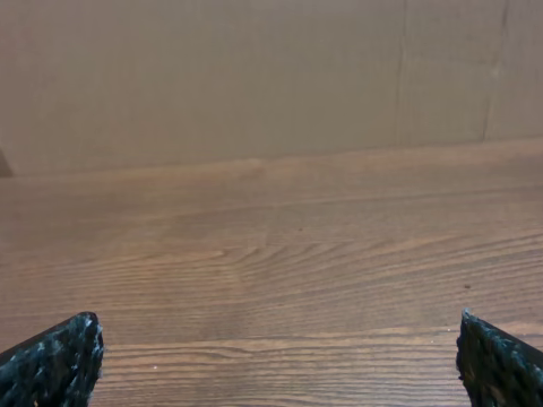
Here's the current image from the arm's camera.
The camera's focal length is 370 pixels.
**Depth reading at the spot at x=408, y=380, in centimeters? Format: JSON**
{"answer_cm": 25.2}

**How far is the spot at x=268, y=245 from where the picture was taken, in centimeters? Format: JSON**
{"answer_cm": 40.5}

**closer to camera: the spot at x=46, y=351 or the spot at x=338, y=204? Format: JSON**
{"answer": "spot at x=46, y=351"}

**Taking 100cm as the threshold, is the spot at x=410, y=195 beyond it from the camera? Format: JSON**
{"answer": false}

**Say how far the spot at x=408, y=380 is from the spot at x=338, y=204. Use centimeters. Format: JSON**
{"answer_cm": 24.5}

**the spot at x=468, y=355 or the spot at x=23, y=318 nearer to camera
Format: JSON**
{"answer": "spot at x=468, y=355"}

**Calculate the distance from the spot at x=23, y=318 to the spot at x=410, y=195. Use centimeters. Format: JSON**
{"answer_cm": 44.1}

